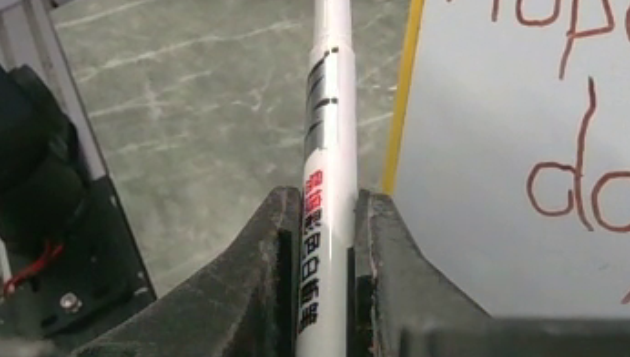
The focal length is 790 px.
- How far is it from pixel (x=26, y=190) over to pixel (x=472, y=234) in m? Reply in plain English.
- The distance separating pixel (x=26, y=190) and pixel (x=472, y=234) is roughly 0.294m.
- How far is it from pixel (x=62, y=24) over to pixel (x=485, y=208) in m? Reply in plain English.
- The distance separating pixel (x=62, y=24) and pixel (x=485, y=208) is roughly 0.517m.
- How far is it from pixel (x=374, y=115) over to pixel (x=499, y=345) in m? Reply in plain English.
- The distance separating pixel (x=374, y=115) and pixel (x=499, y=345) is roughly 0.534m.
